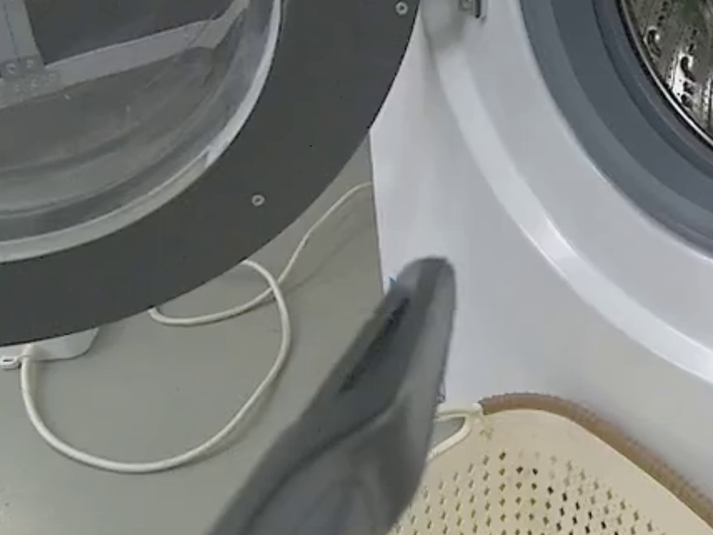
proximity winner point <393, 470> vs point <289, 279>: point <393, 470>
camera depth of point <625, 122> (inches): 19.7
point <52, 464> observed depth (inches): 33.0
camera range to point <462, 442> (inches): 23.9
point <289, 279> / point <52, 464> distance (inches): 12.3
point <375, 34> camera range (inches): 20.6
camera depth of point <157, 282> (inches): 22.4
